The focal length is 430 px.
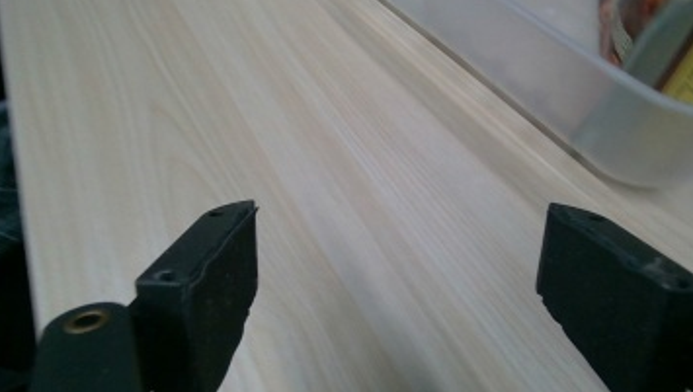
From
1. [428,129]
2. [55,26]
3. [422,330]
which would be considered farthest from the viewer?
[55,26]

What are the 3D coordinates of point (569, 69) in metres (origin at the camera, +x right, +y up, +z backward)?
(0.077, 0.044, -0.143)

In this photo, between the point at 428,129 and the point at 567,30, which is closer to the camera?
the point at 428,129

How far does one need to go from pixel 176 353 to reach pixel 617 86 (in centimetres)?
14.1

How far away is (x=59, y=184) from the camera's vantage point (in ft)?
0.66

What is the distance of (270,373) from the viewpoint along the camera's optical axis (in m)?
0.14

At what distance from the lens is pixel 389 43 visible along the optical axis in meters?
0.23

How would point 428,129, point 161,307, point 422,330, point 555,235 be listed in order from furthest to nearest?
point 428,129, point 422,330, point 555,235, point 161,307

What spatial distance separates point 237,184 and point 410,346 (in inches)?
3.93

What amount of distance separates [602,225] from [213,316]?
76 millimetres

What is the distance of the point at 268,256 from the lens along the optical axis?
6.52 inches

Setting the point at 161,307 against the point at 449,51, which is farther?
the point at 449,51

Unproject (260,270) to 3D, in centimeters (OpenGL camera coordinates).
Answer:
(-3.3, -2.8, -16.3)

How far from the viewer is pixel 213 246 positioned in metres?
0.08

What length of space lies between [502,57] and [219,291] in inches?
5.96

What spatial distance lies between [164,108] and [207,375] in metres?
0.18

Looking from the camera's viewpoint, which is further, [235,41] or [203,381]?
[235,41]

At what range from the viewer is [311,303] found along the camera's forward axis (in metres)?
0.15

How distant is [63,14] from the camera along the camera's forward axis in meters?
0.28

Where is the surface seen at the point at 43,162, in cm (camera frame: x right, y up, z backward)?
(-14.7, 1.6, -20.9)

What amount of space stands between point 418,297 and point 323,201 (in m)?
0.06

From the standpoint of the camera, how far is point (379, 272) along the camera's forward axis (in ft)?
0.51

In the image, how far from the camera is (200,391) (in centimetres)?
6.8
